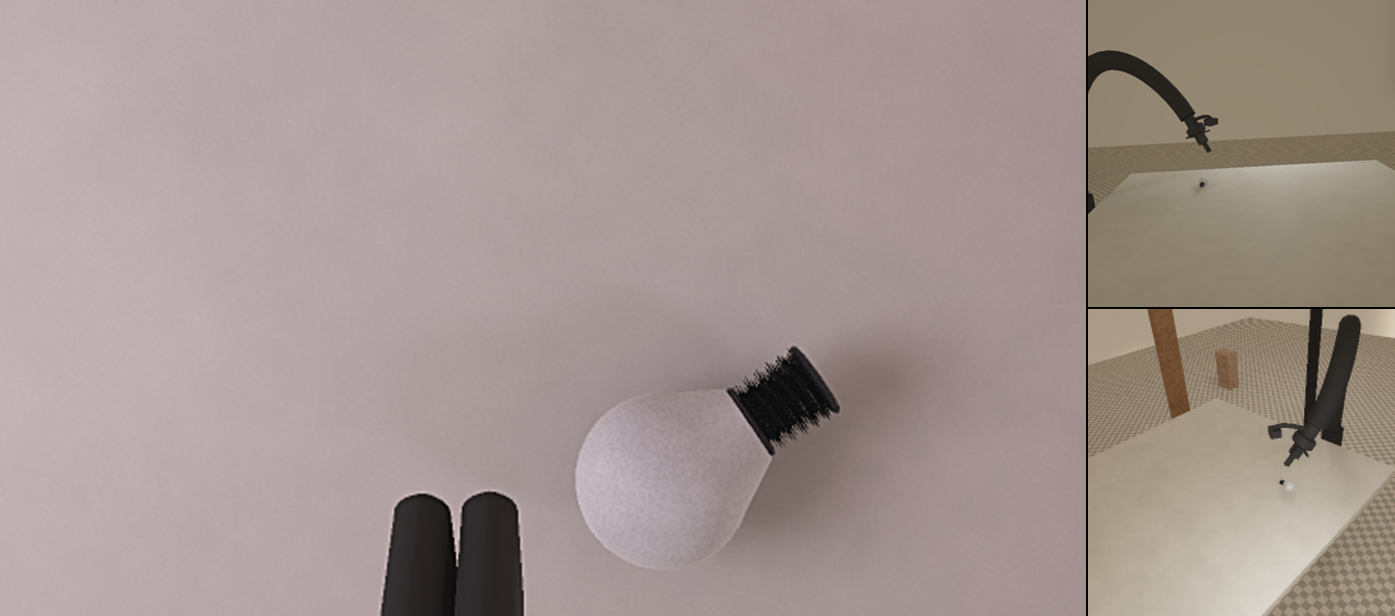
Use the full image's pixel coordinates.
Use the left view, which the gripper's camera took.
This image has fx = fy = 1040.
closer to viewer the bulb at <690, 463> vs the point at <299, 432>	The bulb at <690, 463>
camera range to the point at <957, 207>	226 mm
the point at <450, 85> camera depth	231 mm
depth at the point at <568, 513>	236 mm
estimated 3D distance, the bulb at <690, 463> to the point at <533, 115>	84 mm
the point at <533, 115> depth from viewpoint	230 mm
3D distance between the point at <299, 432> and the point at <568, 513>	64 mm
